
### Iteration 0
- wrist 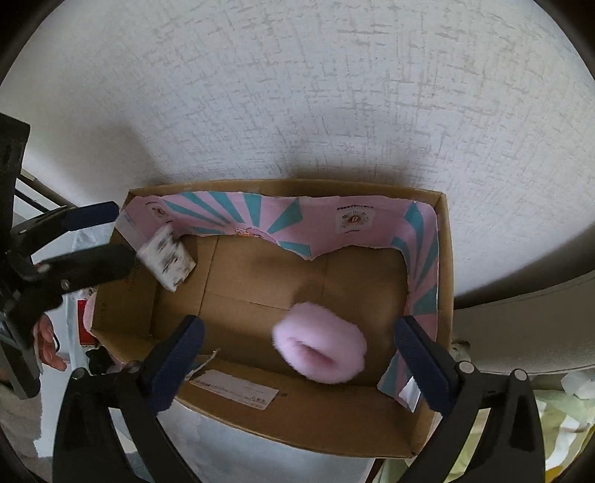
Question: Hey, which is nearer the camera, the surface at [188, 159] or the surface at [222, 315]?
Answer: the surface at [188, 159]

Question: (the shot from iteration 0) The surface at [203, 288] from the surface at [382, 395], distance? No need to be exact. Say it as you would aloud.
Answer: twenty-two centimetres

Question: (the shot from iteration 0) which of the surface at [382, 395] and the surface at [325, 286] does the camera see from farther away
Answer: the surface at [325, 286]


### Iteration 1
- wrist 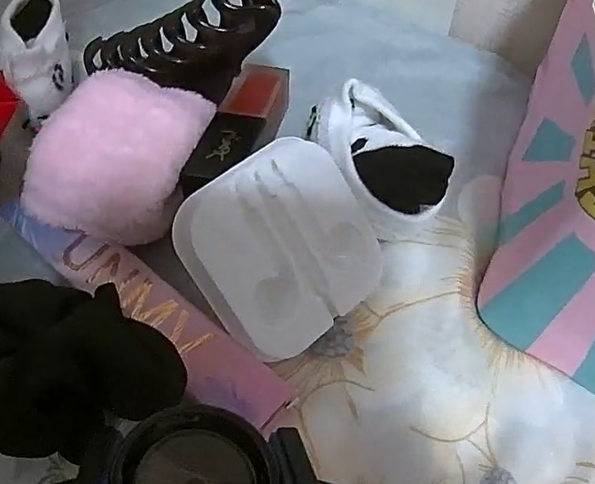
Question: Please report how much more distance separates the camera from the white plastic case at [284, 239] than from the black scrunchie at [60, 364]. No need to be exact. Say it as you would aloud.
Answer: four centimetres

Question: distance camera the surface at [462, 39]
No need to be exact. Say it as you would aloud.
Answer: twenty-eight centimetres

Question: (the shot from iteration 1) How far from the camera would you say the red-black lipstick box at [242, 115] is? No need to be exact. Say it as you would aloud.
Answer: nineteen centimetres

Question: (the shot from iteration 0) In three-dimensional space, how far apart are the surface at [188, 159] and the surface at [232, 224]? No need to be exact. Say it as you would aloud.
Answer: eight centimetres

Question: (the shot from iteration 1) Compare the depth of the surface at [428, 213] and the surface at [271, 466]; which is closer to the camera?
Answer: the surface at [271, 466]

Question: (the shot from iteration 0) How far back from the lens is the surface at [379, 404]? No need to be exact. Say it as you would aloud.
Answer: fourteen centimetres

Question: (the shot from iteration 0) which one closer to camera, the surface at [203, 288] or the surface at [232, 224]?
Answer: the surface at [232, 224]

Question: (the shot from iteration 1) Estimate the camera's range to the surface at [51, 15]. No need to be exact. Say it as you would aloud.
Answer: nineteen centimetres

